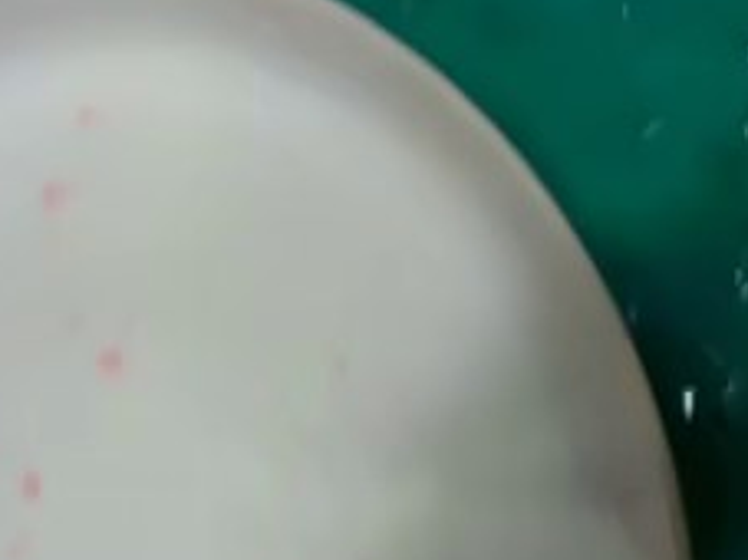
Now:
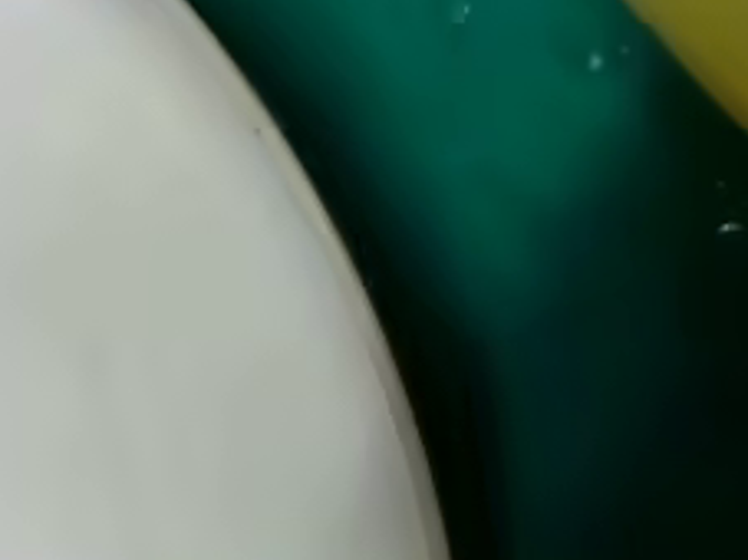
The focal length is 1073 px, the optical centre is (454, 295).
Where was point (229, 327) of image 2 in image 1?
[518, 282]
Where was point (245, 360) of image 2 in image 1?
[524, 310]
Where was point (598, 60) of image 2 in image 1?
out of view
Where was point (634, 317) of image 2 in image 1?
out of view
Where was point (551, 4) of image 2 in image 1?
out of view
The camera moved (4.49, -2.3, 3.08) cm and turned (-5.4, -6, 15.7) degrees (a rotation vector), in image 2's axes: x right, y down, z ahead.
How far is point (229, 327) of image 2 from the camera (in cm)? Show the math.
Same point in image 1: (518, 282)
Lens distortion: small
Corrected for the turn = (518, 282) rotated by (5.4, 6, -15.7) degrees = (611, 148)
Shift in x = 611 − 229 = 382 px
Pixels from centre = 611 − 454 = 157 px
Depth = (focal length × move right − pixels from centre × move ahead) ÷ shift = (1073 × 4.49 − 157 × 3.08) ÷ 382 = (4817.77 − 483.56) ÷ 382 = 4334.21 ÷ 382 = 11.3 cm
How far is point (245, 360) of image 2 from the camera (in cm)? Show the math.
Same point in image 1: (524, 310)
Lens distortion: small
Corrected for the turn = (524, 310) rotated by (5.4, 6, -15.7) degrees = (625, 174)
Shift in x = 625 − 245 = 380 px
Pixels from centre = 625 − 454 = 171 px
Depth = (focal length × move right − pixels from centre × move ahead) ÷ shift = (1073 × 4.49 − 171 × 3.08) ÷ 380 = (4817.77 − 526.68) ÷ 380 = 4291.09 ÷ 380 = 11.3 cm
